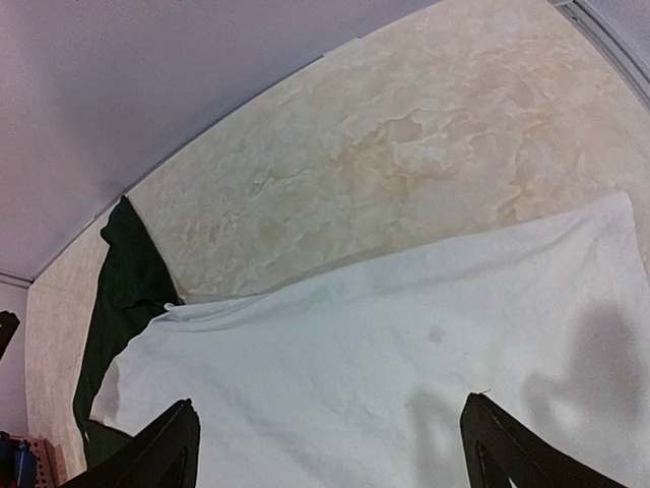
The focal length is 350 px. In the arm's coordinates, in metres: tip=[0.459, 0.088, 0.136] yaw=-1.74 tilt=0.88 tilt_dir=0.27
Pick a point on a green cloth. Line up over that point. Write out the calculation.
Green cloth: pixel (134, 285)
Spot straight below the gripper: (422, 385)
Error right in the image ~ -0.304 m
Error up in the image ~ 0.095 m
Image right, in the arm's axes = (cos(yaw), sin(yaw)) = (cos(-1.74), sin(-1.74)) = (-0.168, -0.986)
Image up, in the arm's axes = (-sin(yaw), cos(yaw)) = (0.986, -0.168)
Move = error right * image right + error up * image up = -0.304 * (-0.168, -0.986) + 0.095 * (0.986, -0.168) = (0.145, 0.284) m
New position = tip + move = (0.459, 0.088) + (0.145, 0.284) = (0.604, 0.372) m
Distance to move = sqrt(0.145**2 + 0.284**2) = 0.319 m
Already lined up (within 0.02 m)? 0.319 >= 0.02, so no
